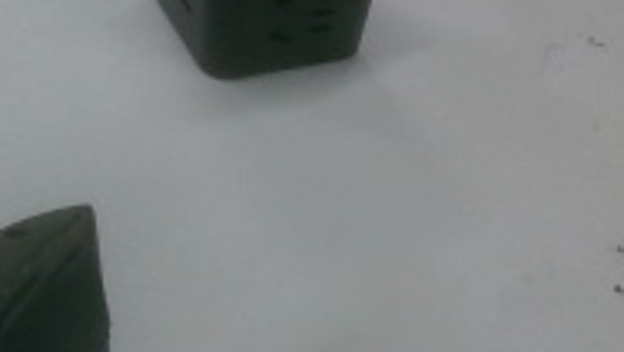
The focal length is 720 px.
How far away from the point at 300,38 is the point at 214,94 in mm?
33

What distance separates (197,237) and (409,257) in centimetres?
5.7

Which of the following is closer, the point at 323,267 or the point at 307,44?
the point at 323,267

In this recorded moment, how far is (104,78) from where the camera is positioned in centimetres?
22.4

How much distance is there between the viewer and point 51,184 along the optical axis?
0.191 meters

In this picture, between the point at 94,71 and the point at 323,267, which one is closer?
the point at 323,267

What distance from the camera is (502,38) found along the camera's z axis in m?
0.284

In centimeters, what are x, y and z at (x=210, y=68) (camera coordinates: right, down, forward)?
(-3.2, -3.4, 23.1)

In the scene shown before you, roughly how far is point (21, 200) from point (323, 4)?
107 millimetres

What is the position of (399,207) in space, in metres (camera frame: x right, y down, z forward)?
(0.026, 0.009, 0.208)

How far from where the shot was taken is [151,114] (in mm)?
217

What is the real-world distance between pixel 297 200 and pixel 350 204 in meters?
0.015

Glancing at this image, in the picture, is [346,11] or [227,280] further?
[346,11]

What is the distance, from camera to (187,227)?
7.44 inches

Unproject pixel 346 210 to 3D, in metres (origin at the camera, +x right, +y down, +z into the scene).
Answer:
(0.010, 0.010, 0.204)

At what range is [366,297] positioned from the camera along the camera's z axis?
184mm

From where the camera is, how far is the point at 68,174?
19.4 cm

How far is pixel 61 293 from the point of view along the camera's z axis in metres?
0.076

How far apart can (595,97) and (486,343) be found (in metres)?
0.128

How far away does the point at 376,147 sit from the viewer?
22.5 centimetres

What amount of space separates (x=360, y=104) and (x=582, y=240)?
0.082m
